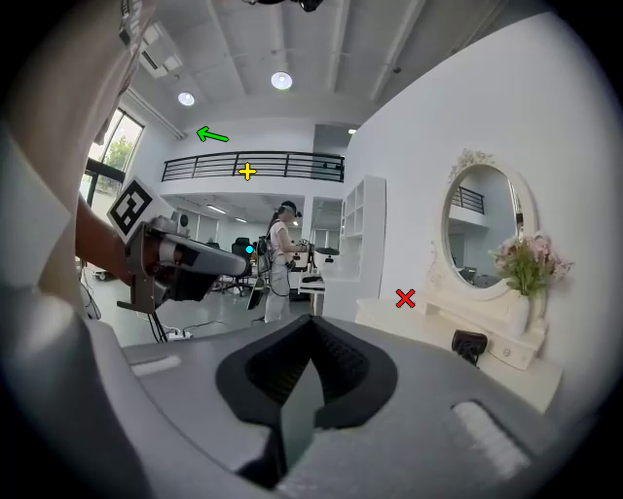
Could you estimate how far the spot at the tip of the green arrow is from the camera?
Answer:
The spot at the tip of the green arrow sits about 11.3ft away.
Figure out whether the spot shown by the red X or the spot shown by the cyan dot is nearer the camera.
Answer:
It's the spot shown by the red X.
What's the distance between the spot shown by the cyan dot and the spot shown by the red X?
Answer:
Approximately 9.5ft.
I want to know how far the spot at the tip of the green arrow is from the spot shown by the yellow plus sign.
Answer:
Best guess: 9.0ft.
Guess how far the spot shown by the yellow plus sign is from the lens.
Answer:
The camera is 11.4ft from the spot shown by the yellow plus sign.
